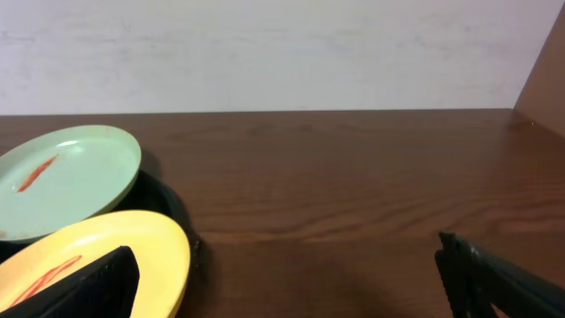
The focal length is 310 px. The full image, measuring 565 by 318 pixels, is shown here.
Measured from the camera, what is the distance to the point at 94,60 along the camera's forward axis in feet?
1.763

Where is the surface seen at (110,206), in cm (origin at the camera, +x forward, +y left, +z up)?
(32.6, 18.5, -5.1)

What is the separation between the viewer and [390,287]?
0.295 metres

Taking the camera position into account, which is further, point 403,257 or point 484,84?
point 484,84

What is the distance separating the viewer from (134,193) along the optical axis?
383 millimetres

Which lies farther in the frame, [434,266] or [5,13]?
[5,13]

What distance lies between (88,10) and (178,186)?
0.340m

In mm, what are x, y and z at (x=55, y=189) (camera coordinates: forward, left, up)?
(378, 284, -38)

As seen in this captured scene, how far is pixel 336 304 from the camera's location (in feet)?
0.911

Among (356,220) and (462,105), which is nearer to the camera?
(356,220)

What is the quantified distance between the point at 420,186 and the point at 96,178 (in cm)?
44.0

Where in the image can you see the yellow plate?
[74, 263]

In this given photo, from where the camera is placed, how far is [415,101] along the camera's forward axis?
2.147 ft

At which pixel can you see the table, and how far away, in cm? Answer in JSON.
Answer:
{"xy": [262, 179], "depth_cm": 44.7}

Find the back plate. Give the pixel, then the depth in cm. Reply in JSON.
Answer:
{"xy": [61, 178], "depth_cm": 39.1}

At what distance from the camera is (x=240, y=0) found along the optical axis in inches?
20.02

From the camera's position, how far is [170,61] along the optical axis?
55.2 centimetres

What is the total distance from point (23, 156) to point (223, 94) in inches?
12.85

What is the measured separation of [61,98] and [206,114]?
0.888ft

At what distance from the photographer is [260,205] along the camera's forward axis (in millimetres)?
393
